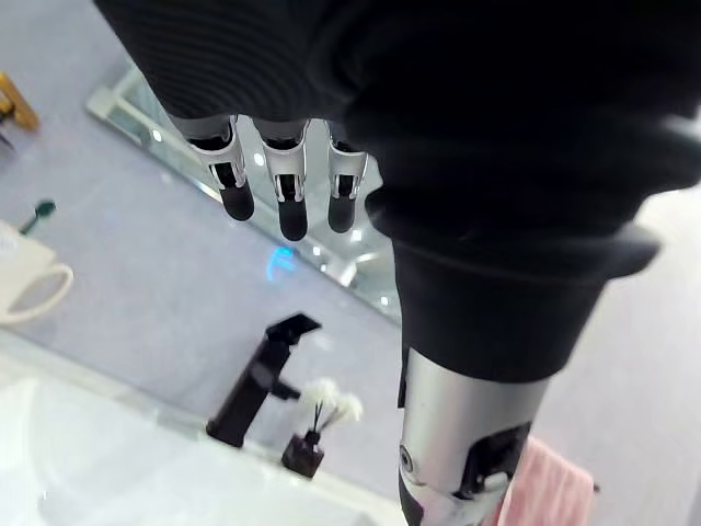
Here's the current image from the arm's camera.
Euclidean the spot at pixel (x=167, y=79)–the spot at pixel (x=543, y=369) (centimetres): 10.4
the spot at pixel (x=167, y=79) camera depth (centimetres): 6.5
est. distance the spot at pixel (x=160, y=252) to the spot at pixel (x=60, y=342) (centimetres): 15.6
dist the spot at pixel (x=301, y=225) to the spot at pixel (x=176, y=343) (centimetres): 36.3
distance from camera to the spot at pixel (x=443, y=506) (centimetres): 11.5
distance from camera to the spot at pixel (x=301, y=225) (centimetres): 20.0
viewer distance to the spot at pixel (x=160, y=252) (centimetres): 46.6
